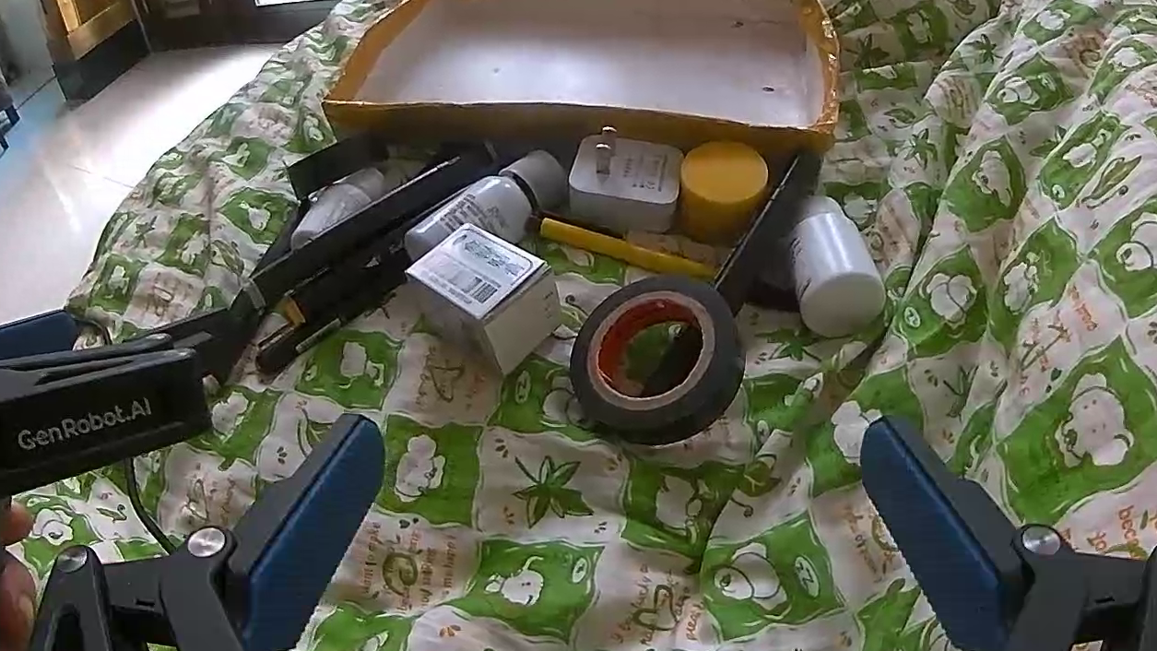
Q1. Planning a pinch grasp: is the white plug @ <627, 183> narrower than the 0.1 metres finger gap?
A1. yes

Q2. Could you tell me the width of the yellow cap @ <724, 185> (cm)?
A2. 3.8 centimetres

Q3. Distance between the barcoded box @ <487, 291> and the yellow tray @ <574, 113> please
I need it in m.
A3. 0.114 metres

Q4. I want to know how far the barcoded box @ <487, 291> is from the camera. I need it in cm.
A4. 19.0 centimetres

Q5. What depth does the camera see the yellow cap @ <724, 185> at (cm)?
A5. 24.3 centimetres

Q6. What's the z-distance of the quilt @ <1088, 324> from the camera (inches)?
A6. 4.4 inches

